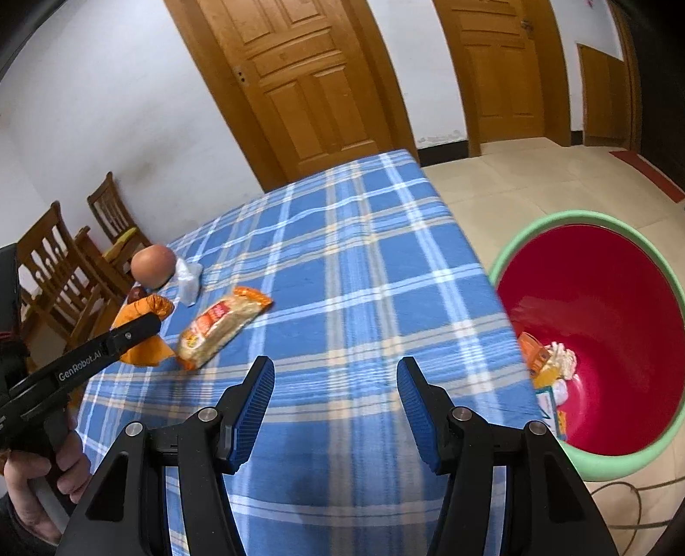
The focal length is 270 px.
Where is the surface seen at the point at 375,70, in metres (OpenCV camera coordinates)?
(0.190, -1.189, 1.185)

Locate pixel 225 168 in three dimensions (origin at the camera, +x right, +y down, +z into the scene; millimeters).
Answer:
(-709, -682, 1430)

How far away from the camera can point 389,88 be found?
117.3cm

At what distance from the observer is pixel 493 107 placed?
136.2 cm

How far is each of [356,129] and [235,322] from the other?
5.443 ft

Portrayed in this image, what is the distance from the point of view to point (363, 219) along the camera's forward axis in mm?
270

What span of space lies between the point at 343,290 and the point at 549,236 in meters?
0.214

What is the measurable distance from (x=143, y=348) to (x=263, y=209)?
10.67 inches

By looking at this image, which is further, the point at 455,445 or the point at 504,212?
the point at 504,212

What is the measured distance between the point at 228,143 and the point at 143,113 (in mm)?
653

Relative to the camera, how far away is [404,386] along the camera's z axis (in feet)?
0.331

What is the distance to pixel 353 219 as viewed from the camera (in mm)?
274

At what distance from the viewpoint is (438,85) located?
3.743ft

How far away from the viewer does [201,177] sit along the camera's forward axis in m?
1.444

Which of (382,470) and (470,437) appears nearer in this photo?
(470,437)

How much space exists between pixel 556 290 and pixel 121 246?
2.026m

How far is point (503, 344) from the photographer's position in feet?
0.445

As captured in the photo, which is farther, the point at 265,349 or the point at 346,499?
the point at 265,349

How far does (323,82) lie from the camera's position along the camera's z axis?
1.303 meters

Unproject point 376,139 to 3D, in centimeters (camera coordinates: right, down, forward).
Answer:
(22.1, -91.1, 157.8)

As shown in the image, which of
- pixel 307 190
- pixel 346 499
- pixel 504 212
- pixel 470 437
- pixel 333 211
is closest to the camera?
pixel 470 437

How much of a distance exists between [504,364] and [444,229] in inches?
5.09

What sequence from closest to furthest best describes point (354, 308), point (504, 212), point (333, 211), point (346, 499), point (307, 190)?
point (346, 499)
point (354, 308)
point (333, 211)
point (307, 190)
point (504, 212)
